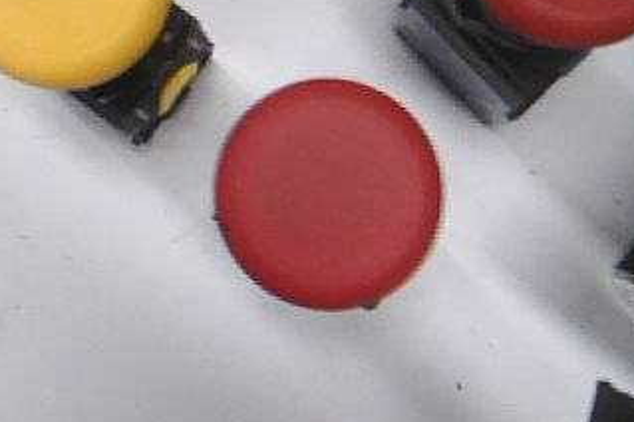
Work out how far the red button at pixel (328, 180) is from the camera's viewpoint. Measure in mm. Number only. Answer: 160
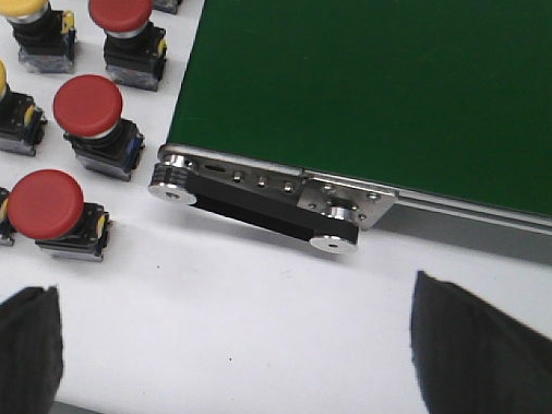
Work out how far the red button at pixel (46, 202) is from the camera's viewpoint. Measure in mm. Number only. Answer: 276
